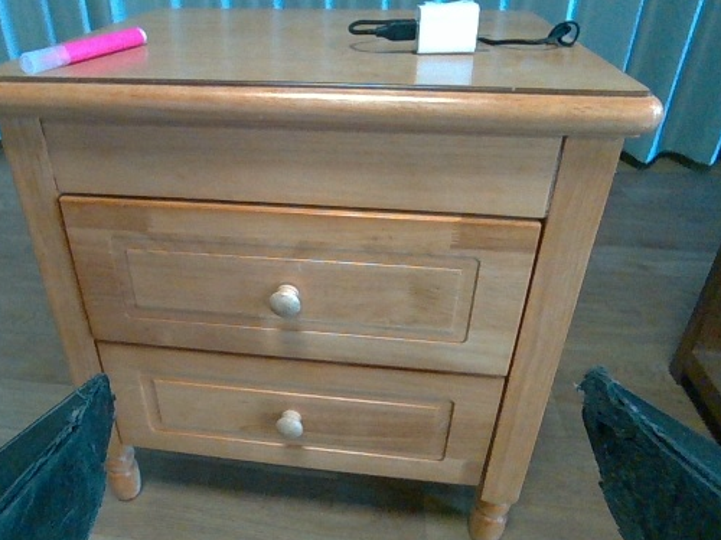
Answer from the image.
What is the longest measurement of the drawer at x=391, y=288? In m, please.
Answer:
0.369 meters
